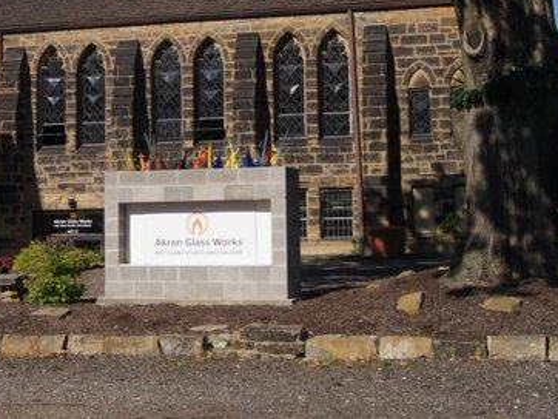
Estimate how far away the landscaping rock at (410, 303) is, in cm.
1378.1
